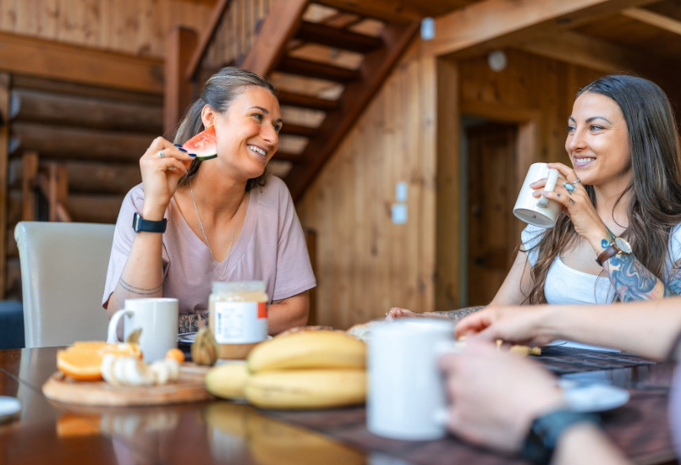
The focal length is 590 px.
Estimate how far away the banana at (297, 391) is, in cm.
71.8
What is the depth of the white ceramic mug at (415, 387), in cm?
60.0
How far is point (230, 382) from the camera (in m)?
0.80
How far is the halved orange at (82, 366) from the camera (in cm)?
88.8
